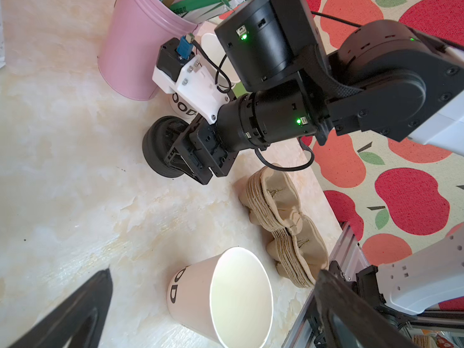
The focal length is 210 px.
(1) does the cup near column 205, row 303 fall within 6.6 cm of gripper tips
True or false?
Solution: False.
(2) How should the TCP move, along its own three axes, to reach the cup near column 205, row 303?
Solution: 0.5 cm left; 11.3 cm down; 5.8 cm forward.
